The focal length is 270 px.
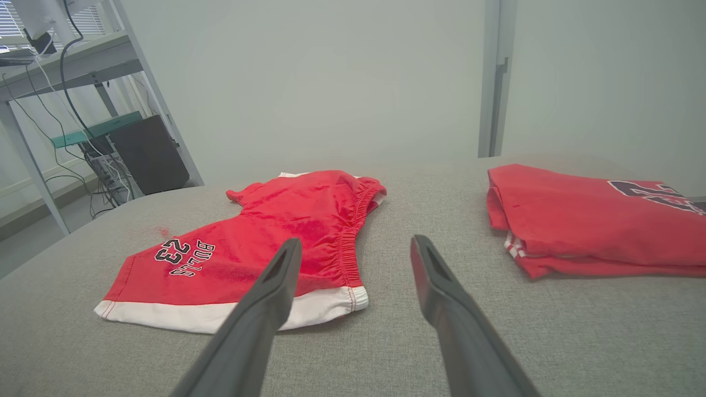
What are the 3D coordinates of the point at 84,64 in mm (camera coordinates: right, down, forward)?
(-892, -518, 855)

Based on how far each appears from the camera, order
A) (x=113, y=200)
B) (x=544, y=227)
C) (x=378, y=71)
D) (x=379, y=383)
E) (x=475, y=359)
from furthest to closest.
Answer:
(x=113, y=200), (x=378, y=71), (x=544, y=227), (x=379, y=383), (x=475, y=359)

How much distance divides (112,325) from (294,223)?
0.761ft

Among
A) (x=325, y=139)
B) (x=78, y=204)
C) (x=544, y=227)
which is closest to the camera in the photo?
(x=544, y=227)

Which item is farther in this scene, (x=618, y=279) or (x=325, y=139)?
(x=325, y=139)

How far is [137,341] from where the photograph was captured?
0.898ft

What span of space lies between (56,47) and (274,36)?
2.826 feet

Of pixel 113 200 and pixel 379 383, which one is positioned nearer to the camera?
pixel 379 383

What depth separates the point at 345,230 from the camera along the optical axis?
11.79 inches

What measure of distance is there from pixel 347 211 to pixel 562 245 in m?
0.225

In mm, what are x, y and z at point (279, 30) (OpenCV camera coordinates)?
(-195, -511, 716)

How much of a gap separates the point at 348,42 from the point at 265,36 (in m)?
0.231

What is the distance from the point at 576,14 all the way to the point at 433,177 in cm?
58.5

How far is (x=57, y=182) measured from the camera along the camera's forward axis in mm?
1634

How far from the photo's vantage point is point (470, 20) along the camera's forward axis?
2.125 feet

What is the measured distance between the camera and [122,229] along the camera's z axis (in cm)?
49.4

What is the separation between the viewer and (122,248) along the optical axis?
421mm

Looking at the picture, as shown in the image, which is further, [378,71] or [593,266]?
[378,71]

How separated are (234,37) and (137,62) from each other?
38.7 cm

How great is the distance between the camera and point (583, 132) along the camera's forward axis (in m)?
0.732

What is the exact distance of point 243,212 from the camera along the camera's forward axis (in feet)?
1.401

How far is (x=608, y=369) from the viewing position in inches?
7.22

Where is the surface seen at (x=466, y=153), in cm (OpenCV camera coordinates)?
(34.1, -20.3, 81.0)
